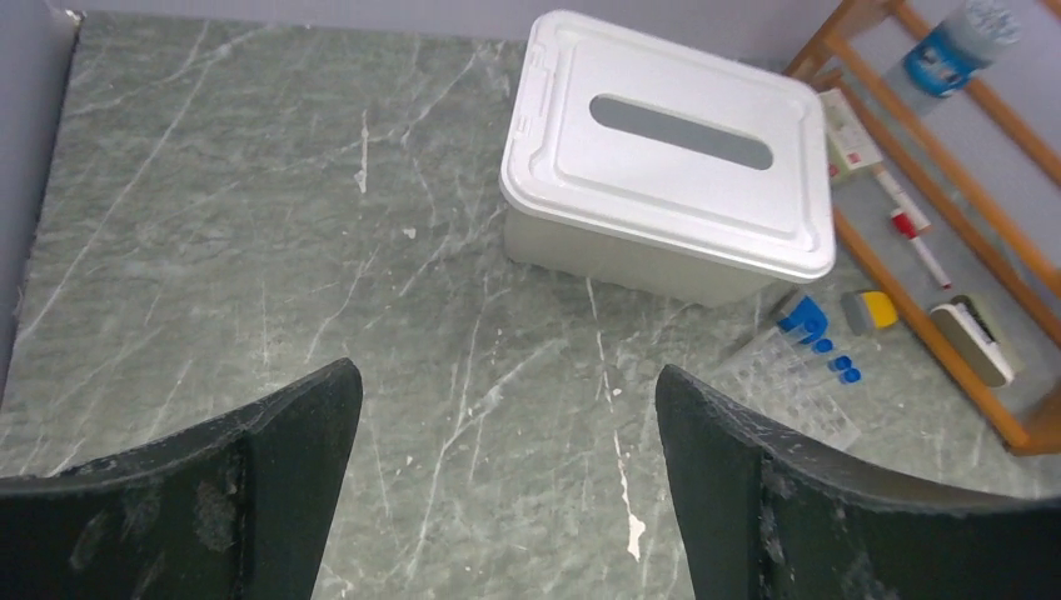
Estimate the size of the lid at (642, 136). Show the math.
Real size ≈ 28.2 cm
Edge pixels: (515, 104), (827, 183)
Size in the image = √((827 - 515)² + (183 - 104)²) = 322 px
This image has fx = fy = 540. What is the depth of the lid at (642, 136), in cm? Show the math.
Depth = focal length · real size / size in the image = 540 · 28.2 / 322 = 47.3 cm
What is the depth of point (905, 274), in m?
0.651
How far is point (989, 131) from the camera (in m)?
0.561
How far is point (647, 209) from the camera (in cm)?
42.6
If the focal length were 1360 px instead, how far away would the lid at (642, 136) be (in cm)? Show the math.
Depth = focal length · real size / size in the image = 1360 · 28.2 / 322 = 119.1 cm
